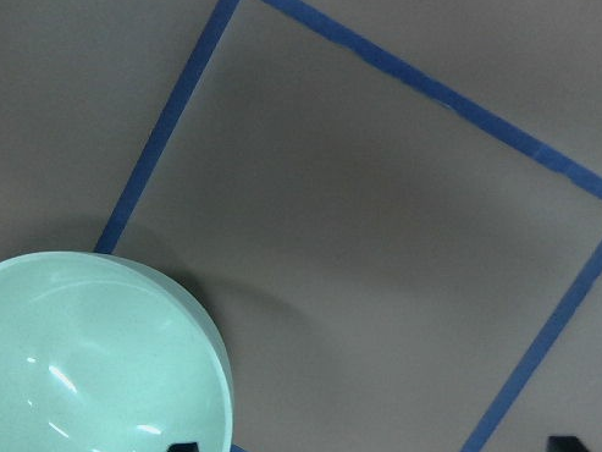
For this image, determine the depth of the surface at (382, 314). Use inches. Number only. -> 11.8
I'd like the distance from the camera to the surface at (71, 332). Use inches. Number only. -> 12.4
how about the surface at (104, 18), is it farther than 20 inches from the camera
Return a boolean. -> False
Tell me how far into the scene the surface at (554, 400) sits, measured from the camera. Use inches. Number only. -> 11.5
